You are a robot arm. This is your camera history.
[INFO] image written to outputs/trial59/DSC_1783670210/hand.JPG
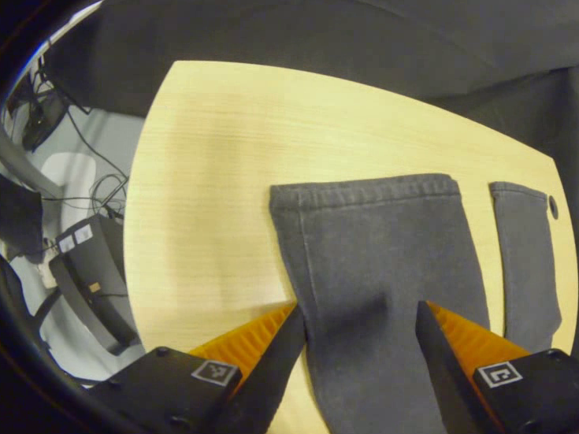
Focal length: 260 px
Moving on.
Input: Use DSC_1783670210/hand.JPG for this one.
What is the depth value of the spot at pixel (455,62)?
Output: ~0.557 m
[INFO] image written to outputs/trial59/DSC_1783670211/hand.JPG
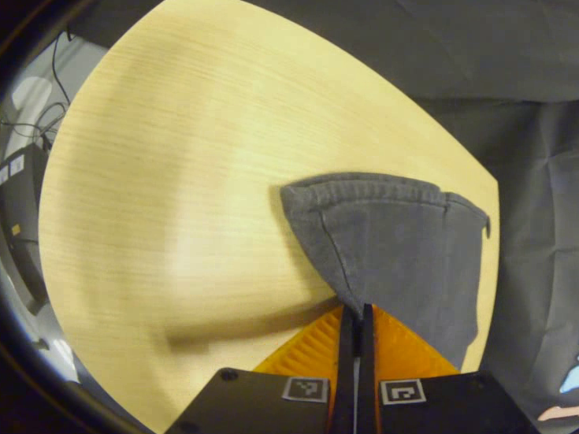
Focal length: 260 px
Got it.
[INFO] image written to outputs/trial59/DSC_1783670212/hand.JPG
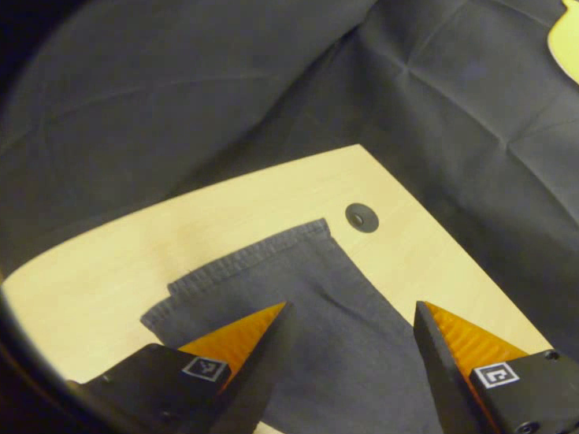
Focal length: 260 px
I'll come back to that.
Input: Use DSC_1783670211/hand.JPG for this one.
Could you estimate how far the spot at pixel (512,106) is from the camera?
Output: ~0.679 m
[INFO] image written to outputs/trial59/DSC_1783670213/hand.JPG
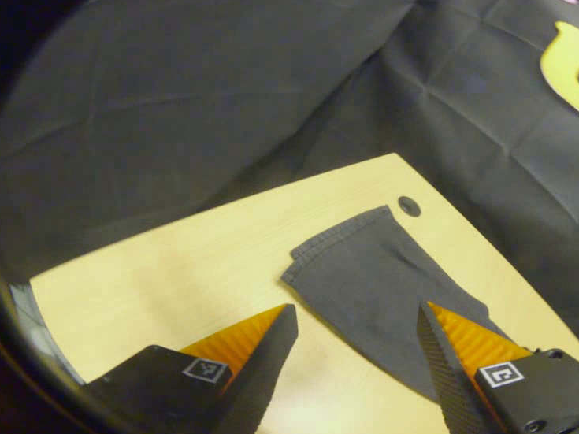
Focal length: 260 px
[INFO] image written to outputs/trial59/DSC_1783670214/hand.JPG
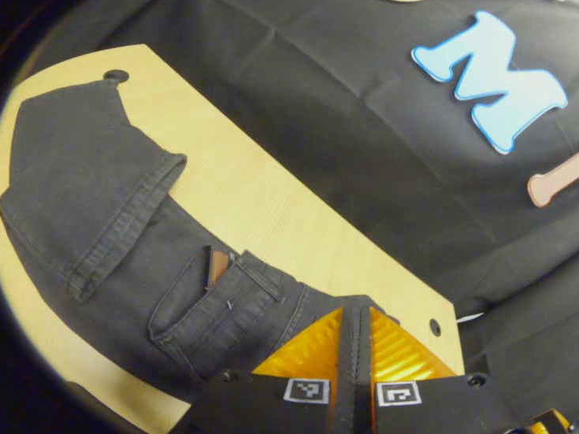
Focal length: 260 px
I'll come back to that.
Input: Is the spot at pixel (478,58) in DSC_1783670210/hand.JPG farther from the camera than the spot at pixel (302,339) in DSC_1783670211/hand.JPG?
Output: Yes
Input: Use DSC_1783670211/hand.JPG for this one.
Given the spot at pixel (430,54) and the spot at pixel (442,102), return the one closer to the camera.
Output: The spot at pixel (430,54)
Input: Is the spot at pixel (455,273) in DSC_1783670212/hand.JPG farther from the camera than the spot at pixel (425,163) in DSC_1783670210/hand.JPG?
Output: Yes
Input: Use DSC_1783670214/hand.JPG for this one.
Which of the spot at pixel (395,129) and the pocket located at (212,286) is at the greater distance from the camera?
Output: The spot at pixel (395,129)
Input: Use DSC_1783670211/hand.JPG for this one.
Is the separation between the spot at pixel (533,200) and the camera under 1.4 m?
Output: Yes
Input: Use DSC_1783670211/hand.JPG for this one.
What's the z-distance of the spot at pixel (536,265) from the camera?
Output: ~0.521 m
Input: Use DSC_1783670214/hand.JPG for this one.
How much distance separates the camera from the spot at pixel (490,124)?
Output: ~0.420 m
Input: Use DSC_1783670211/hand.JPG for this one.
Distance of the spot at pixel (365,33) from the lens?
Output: ~0.542 m
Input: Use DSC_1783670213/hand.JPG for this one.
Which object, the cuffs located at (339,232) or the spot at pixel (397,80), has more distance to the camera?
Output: The spot at pixel (397,80)
